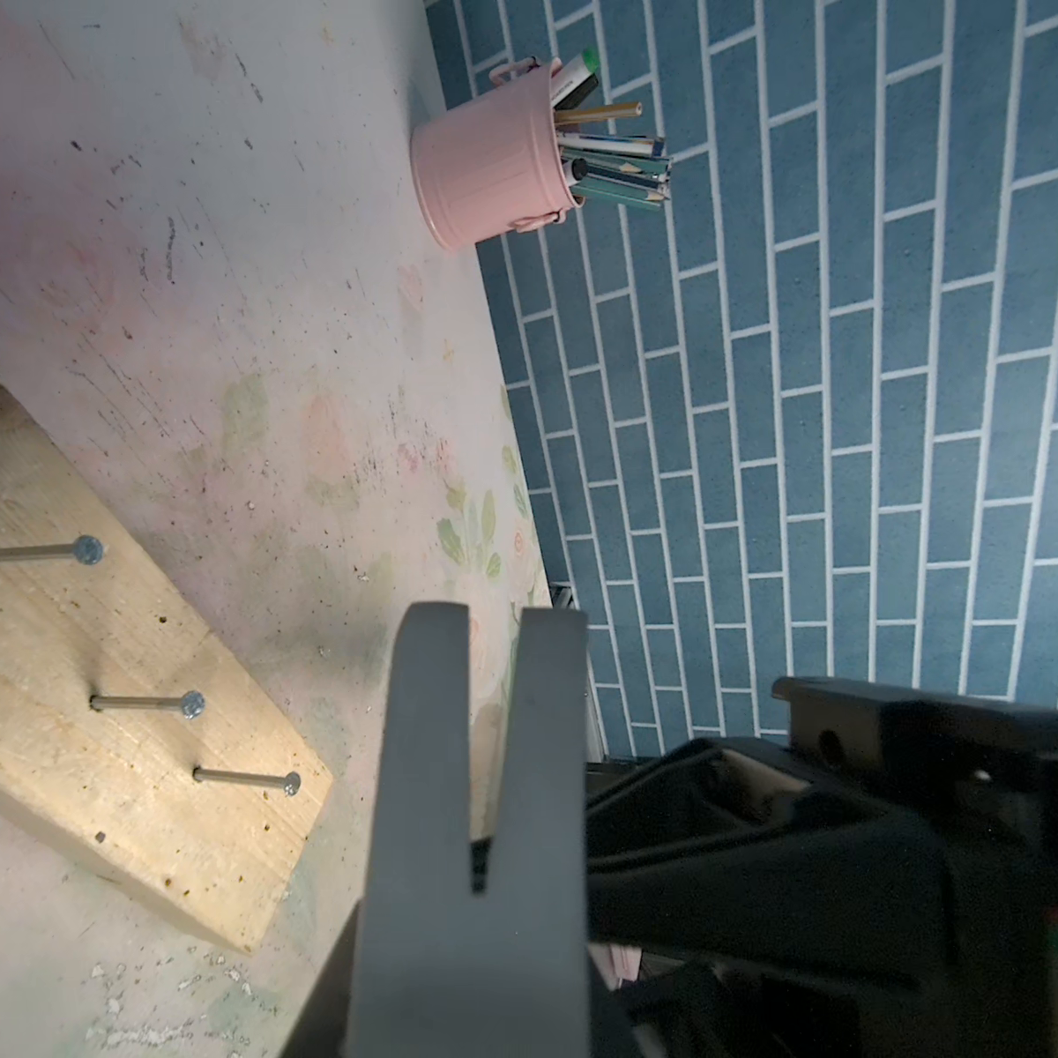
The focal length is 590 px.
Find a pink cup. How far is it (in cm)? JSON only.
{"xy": [484, 156], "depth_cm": 44.4}
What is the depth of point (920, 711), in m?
0.112
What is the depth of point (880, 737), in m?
0.115
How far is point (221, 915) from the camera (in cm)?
22.7
